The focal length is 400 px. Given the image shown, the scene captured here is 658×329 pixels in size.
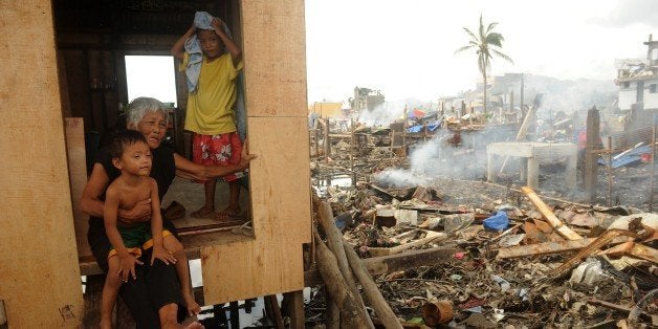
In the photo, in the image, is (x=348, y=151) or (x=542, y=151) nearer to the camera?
(x=542, y=151)

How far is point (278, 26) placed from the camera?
118 inches

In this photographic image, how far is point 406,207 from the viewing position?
1158 centimetres

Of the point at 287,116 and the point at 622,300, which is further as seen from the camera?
the point at 622,300

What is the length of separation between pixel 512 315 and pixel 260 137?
187 inches

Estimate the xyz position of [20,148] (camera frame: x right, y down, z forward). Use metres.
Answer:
(-1.98, -0.10, 2.57)

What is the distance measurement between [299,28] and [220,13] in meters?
3.44

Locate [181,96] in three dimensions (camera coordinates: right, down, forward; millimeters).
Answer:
(-2779, -1276, 7582)

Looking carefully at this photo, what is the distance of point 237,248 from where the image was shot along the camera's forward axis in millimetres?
3176

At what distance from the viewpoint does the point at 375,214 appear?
35.3 ft

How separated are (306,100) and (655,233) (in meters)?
6.24

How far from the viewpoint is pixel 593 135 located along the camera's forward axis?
11.0 metres

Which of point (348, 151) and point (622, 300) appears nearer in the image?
point (622, 300)

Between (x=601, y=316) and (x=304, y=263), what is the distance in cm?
437

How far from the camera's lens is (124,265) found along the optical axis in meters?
2.59

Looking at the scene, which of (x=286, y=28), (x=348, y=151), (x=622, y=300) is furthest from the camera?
(x=348, y=151)

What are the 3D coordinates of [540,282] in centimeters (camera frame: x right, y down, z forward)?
(340, 190, 647)

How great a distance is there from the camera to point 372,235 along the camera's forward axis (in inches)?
356

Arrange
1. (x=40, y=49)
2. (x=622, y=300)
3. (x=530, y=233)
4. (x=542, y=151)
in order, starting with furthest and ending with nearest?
1. (x=542, y=151)
2. (x=530, y=233)
3. (x=622, y=300)
4. (x=40, y=49)

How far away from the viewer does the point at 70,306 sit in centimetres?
282

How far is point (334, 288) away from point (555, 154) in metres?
13.0

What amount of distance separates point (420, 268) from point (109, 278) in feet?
19.9

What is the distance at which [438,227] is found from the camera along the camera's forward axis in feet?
32.3
